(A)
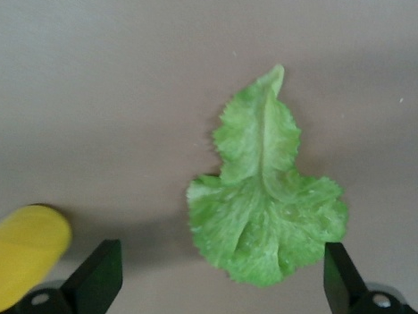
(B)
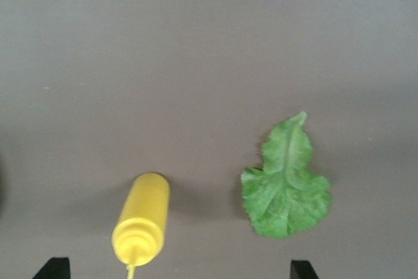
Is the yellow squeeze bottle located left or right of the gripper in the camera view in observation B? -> Left.
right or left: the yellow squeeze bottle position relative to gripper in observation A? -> Left.
